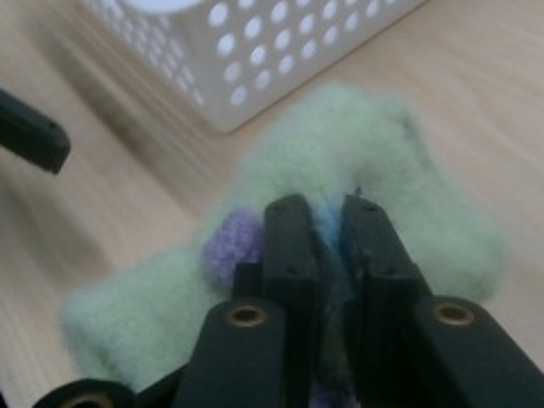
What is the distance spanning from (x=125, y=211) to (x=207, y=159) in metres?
0.048

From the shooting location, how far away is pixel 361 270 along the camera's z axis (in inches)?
3.12

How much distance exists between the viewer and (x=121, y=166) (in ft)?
0.847

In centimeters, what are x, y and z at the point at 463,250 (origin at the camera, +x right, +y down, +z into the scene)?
(5.3, 1.3, 13.5)

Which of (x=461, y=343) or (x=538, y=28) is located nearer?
(x=461, y=343)

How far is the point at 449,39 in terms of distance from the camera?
27.4 centimetres

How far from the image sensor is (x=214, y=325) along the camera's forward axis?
6.8 cm

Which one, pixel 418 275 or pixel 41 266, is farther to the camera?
pixel 41 266

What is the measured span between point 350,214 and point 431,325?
3.3 cm

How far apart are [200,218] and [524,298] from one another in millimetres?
141

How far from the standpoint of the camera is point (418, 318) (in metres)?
0.069

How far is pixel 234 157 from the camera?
9.84 inches

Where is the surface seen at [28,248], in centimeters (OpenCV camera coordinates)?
(-11.8, 2.1, 23.8)

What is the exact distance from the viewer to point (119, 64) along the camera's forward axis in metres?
0.305

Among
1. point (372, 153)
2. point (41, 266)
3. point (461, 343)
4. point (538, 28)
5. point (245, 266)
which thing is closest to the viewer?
point (461, 343)

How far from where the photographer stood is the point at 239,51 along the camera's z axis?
220 millimetres

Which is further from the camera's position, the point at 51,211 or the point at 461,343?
the point at 51,211

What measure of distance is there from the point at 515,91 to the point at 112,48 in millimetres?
239

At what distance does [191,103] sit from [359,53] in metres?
0.099

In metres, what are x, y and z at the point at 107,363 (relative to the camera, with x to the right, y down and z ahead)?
(-0.031, 0.031, 0.094)

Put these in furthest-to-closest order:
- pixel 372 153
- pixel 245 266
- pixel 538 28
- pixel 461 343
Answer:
1. pixel 538 28
2. pixel 372 153
3. pixel 245 266
4. pixel 461 343

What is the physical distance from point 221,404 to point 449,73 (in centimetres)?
24.7

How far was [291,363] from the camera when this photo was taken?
0.077 metres
